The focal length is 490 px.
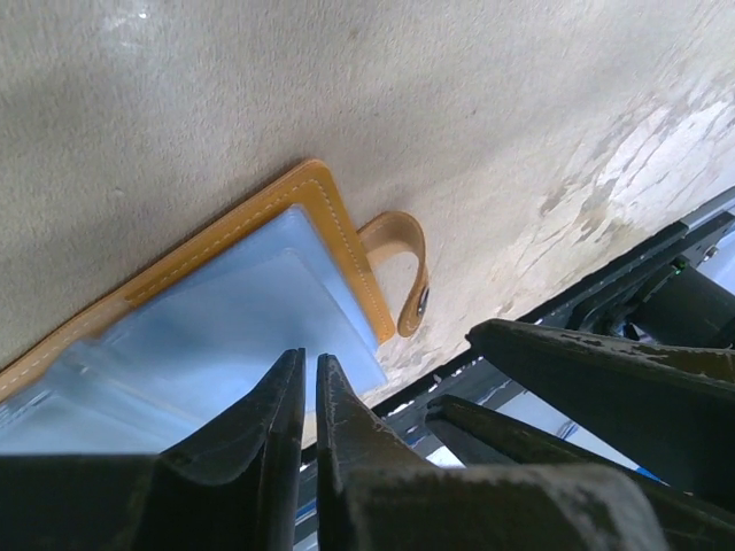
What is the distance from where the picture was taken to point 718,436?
106 millimetres

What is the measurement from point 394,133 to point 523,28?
1.85 inches

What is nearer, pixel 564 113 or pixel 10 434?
pixel 10 434

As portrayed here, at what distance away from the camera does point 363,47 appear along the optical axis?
0.370 feet

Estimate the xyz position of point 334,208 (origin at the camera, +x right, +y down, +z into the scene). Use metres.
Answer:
(-0.009, -0.018, 0.133)

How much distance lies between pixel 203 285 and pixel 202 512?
8.5cm

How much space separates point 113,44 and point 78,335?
6.8cm

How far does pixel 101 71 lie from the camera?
0.083m

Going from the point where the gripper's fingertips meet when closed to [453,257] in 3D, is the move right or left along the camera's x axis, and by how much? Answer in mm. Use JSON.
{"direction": "right", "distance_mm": 52}

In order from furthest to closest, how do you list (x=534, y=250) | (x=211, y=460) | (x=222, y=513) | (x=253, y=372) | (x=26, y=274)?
(x=534, y=250) → (x=253, y=372) → (x=26, y=274) → (x=211, y=460) → (x=222, y=513)

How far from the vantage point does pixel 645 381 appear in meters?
0.108

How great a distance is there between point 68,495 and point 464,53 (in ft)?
0.442

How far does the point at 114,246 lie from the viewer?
0.351 ft

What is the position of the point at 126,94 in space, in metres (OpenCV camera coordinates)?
(-0.044, -0.033, 0.088)

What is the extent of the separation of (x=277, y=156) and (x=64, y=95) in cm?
4.8

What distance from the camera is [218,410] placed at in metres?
0.159

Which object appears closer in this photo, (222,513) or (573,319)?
(222,513)

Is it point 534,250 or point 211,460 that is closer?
point 211,460

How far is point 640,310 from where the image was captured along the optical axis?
40.9 centimetres

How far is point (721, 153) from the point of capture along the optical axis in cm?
34.0

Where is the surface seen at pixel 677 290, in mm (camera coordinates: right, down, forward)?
(240, 12, 396)

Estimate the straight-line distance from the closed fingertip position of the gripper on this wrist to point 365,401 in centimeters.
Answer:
11.9

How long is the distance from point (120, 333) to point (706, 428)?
0.437 feet

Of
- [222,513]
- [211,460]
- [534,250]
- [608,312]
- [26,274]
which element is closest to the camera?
[222,513]

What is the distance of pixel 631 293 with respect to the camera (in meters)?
0.397

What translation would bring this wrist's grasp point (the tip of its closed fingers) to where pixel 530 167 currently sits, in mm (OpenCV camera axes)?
(80, -68, 49)

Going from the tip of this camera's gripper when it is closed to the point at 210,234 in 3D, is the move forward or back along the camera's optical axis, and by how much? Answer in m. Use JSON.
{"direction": "back", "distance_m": 0.030}
